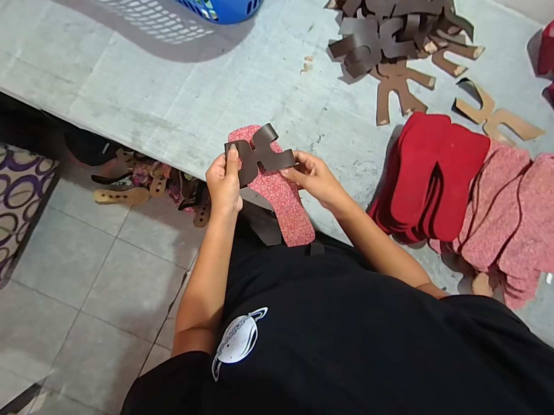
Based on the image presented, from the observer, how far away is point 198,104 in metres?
0.564

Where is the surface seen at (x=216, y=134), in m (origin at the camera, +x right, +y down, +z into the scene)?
(-0.135, -0.163, 0.560)

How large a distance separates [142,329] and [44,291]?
0.500 m

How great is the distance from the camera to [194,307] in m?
0.371

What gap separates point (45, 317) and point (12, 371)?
0.296 meters

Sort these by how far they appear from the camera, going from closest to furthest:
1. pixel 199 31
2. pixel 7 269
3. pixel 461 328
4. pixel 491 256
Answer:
1. pixel 461 328
2. pixel 491 256
3. pixel 199 31
4. pixel 7 269

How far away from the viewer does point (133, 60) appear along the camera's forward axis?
0.555m

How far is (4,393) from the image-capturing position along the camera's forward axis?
119.1cm

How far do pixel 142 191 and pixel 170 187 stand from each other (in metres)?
0.247

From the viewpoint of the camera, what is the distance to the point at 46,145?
113.5 centimetres

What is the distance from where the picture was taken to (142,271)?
125.8cm

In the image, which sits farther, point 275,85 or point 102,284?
point 102,284

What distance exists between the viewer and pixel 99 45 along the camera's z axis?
553mm

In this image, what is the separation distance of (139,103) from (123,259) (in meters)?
1.008

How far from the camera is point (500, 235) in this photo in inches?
19.91

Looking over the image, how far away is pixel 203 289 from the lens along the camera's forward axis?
376 mm

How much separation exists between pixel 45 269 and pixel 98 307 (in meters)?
0.312

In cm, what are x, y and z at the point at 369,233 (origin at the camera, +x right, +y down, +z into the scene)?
(14.4, 4.0, 39.1)

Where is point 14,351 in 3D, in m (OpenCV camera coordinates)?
(-1.255, 0.690, 1.200)

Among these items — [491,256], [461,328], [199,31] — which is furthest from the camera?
[199,31]

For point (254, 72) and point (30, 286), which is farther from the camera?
point (30, 286)

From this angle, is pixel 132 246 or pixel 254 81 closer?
pixel 254 81

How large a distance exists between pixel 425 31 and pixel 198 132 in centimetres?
55.5
